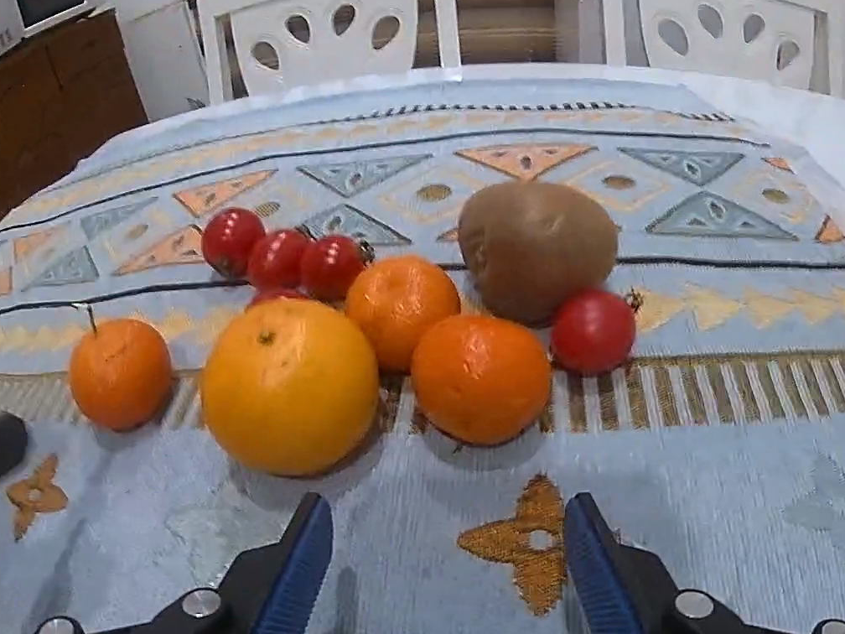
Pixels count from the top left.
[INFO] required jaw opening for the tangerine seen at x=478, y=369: 4.1 cm
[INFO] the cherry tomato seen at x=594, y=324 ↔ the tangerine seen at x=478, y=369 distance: 4.7 cm
